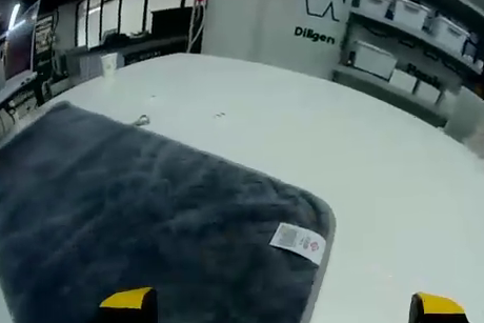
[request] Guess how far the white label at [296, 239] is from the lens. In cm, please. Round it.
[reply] It's about 21 cm away.
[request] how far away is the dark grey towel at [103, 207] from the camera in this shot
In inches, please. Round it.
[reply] It's about 7 in away.
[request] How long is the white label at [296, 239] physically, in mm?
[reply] Estimated 49 mm.
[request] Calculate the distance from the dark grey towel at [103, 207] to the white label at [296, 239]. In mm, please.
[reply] roughly 209 mm
